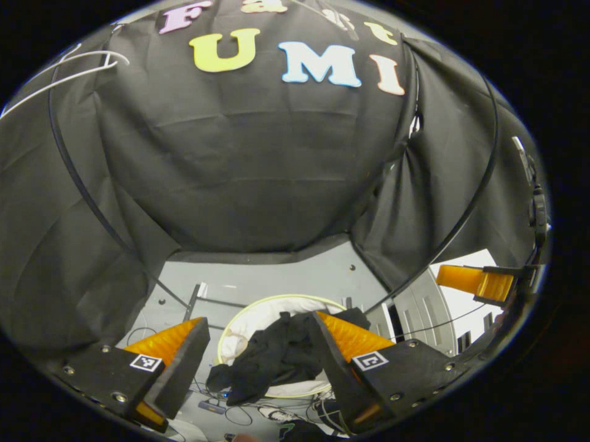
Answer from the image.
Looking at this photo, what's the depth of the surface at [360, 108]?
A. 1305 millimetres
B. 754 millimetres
B.
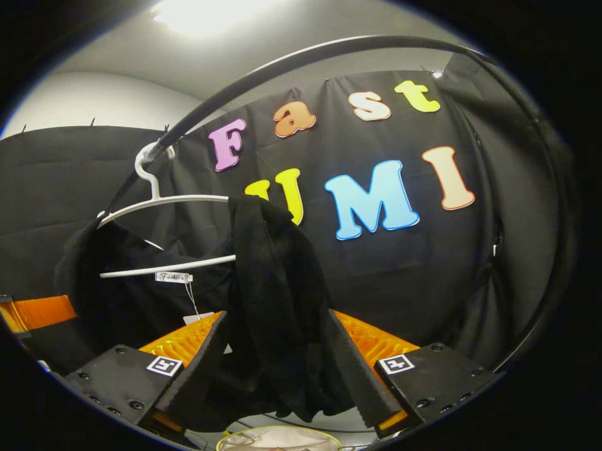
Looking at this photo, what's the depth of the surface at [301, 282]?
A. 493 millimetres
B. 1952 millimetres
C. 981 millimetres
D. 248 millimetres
D.
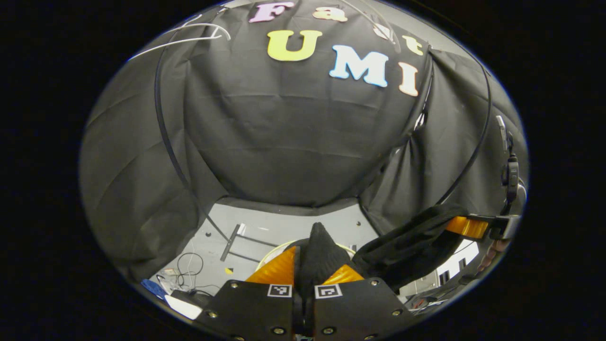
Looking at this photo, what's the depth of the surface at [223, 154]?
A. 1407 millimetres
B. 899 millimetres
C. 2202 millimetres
B.
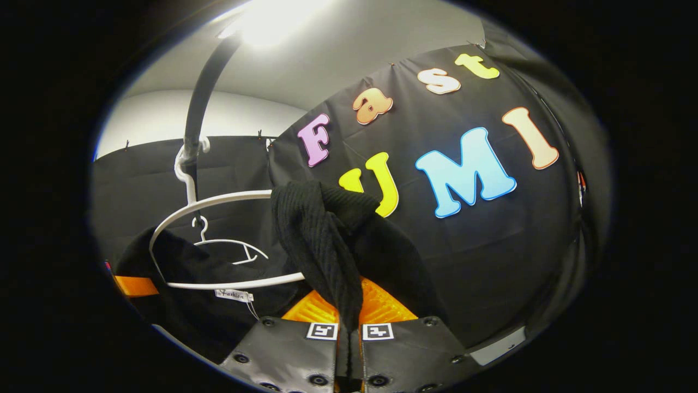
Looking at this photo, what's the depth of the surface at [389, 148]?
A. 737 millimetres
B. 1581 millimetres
A.
